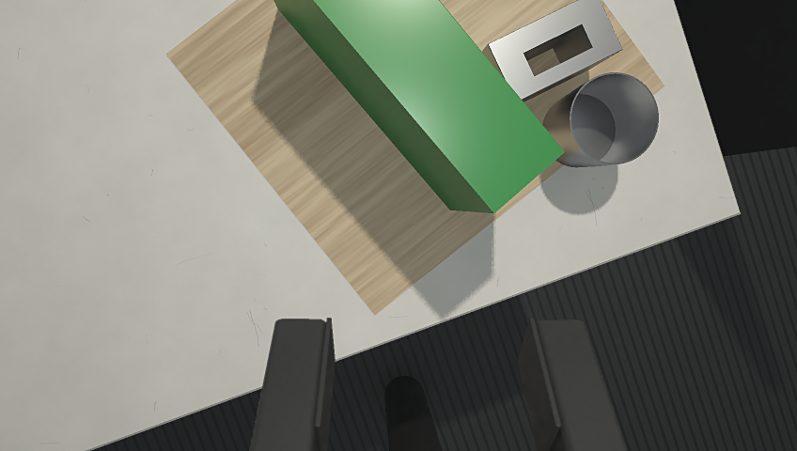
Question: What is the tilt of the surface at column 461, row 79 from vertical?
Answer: ~90°

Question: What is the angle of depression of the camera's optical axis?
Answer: ~86°

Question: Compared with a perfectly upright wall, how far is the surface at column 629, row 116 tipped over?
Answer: ~2°

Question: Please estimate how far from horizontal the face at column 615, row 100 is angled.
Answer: ~88°

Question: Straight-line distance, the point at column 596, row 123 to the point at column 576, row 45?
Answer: ~67 millimeters

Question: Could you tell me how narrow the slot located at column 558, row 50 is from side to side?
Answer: ~18 millimeters

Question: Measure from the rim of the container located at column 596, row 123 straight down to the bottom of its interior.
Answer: ~59 millimeters

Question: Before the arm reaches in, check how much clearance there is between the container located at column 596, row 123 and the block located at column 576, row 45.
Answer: ~9 millimeters

